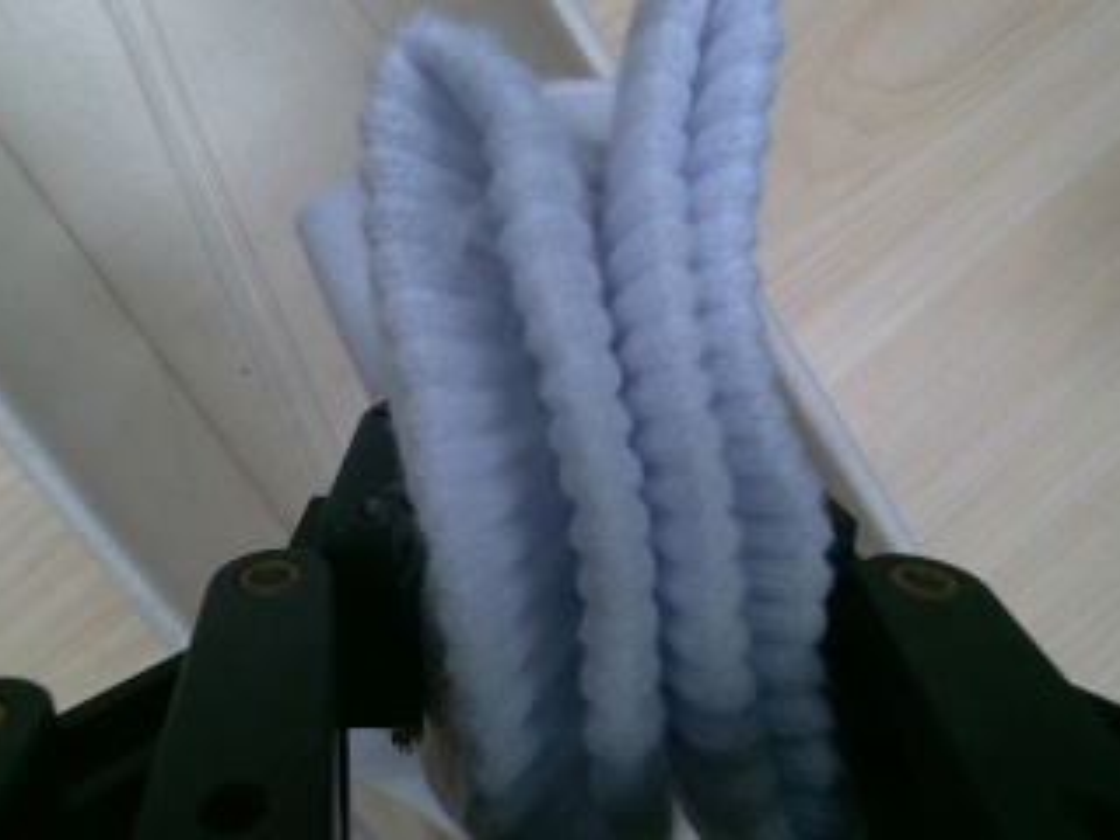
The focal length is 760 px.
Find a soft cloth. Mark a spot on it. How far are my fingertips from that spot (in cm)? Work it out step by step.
Where the fingertips would meet: pixel (555, 470), depth ≈ 11.4 cm
Soft cloth: pixel (617, 488), depth ≈ 7.1 cm
Ahead = object depth - fingertip depth = 7.1 - 11.4 = -4.3 cm
Right of the fingertips ≈ 0.2 cm
Down from the fingertips ≈ -0.1 cm
Total distance = √(ahead² + right² + down²) = √((-4.3)² + 0.2² + (-0.1)²) = 4.3 cm
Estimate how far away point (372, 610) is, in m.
0.081
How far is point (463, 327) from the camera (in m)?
0.075
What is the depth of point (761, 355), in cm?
7.3
